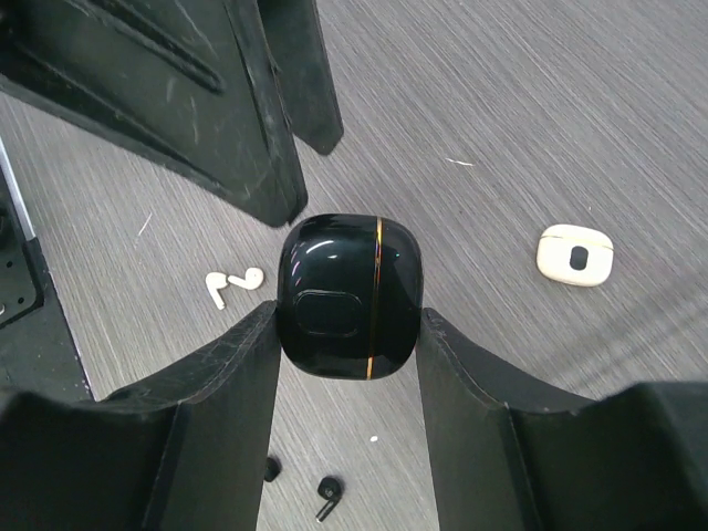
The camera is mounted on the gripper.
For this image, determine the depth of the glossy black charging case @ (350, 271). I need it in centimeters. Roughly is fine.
12 cm
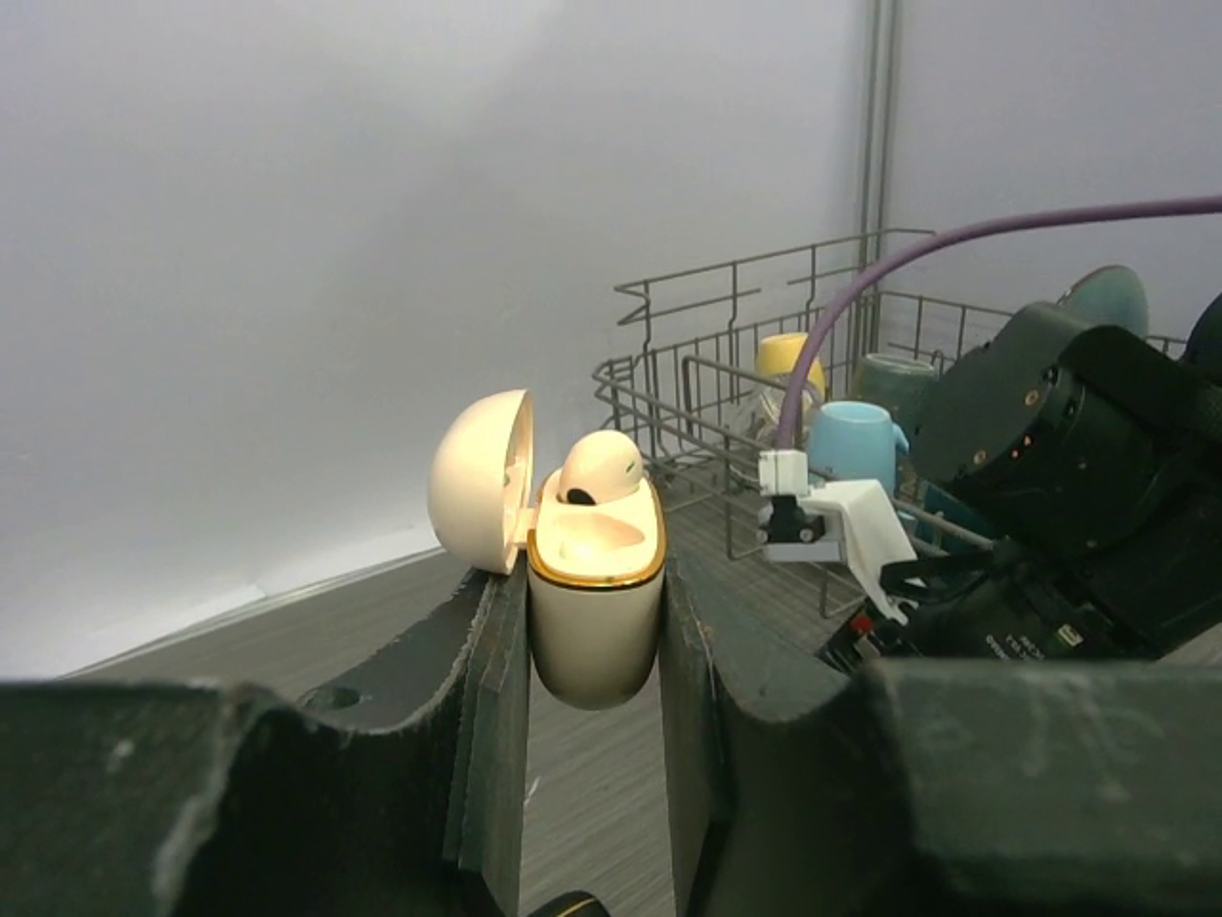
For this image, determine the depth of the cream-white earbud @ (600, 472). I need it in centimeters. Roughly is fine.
14 cm
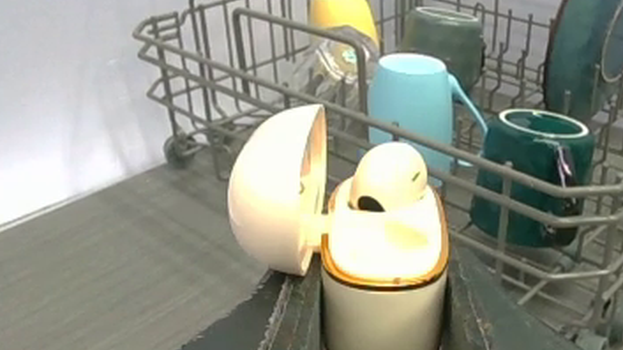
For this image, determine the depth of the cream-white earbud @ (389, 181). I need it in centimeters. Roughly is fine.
13 cm
